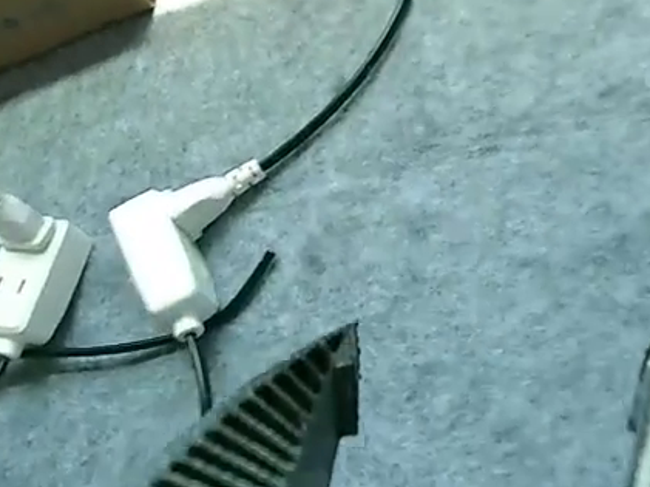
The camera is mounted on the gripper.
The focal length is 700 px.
Give the depth of the point at (101, 113) relative to the camera. Measure in millimetres.

I'd say 329 mm.

Give the depth of the point at (297, 206) relative to the camera. Measure in millimetres.

I'd say 272 mm.

Give the depth of the white plug near (165, 257) relative to the camera. Measure in millimetres.

I'd say 256 mm.

